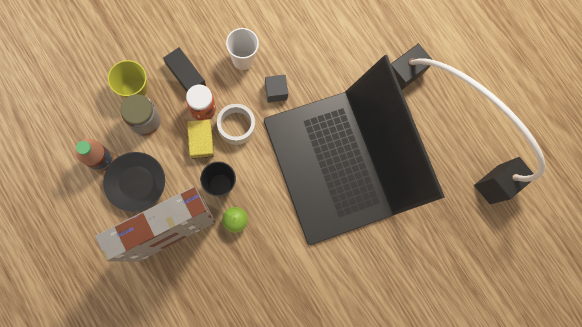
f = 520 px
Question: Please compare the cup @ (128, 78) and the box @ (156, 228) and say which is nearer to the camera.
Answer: box

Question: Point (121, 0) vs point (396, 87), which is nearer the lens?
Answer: point (396, 87)

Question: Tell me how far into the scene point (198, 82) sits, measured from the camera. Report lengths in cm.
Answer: 131

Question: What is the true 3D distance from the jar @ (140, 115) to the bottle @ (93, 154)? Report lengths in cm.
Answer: 14

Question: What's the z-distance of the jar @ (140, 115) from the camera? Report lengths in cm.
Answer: 121

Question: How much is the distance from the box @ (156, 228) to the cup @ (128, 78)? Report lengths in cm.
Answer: 51

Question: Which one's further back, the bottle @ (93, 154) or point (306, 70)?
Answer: point (306, 70)

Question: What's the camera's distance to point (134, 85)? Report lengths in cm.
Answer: 133

